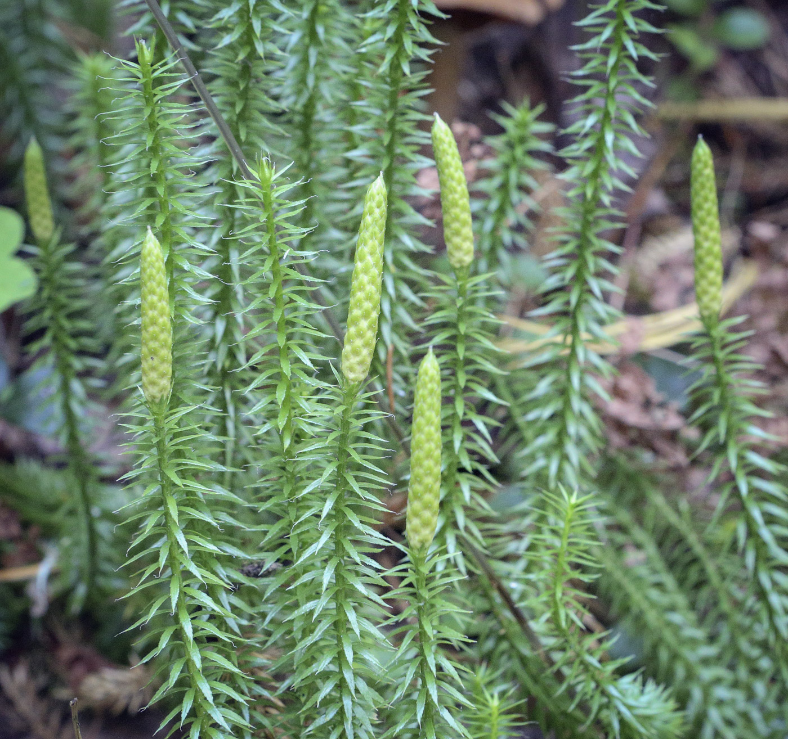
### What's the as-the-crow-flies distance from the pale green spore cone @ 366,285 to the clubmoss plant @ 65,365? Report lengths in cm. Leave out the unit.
7.9

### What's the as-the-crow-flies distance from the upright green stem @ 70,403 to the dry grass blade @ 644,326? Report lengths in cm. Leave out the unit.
12.2

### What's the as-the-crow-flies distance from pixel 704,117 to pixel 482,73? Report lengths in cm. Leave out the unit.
6.3

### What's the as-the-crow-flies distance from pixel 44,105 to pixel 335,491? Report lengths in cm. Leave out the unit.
16.6

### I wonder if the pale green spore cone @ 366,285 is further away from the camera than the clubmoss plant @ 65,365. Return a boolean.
false

